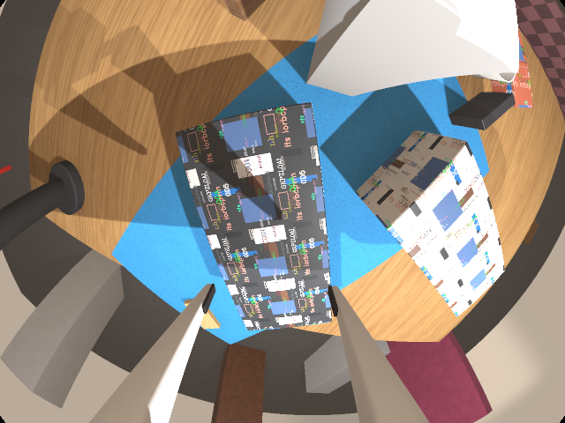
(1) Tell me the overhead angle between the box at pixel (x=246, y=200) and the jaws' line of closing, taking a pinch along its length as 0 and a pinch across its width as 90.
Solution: 80 deg
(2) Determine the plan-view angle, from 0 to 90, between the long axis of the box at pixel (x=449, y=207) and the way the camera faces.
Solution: 48 deg
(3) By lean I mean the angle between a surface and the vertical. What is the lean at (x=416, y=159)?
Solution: 0 deg
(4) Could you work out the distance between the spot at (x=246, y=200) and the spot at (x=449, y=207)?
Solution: 17.7 cm
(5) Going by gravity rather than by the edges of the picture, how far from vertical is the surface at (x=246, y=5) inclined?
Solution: 0 deg
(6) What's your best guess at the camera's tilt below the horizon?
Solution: 66 deg
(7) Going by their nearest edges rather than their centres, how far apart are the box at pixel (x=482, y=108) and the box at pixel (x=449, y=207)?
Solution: 5.4 cm
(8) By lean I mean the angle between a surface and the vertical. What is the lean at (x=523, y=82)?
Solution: 90 deg
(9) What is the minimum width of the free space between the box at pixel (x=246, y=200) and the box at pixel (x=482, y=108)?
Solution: 19.0 cm
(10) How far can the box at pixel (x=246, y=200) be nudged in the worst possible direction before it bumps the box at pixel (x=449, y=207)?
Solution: 4.9 cm
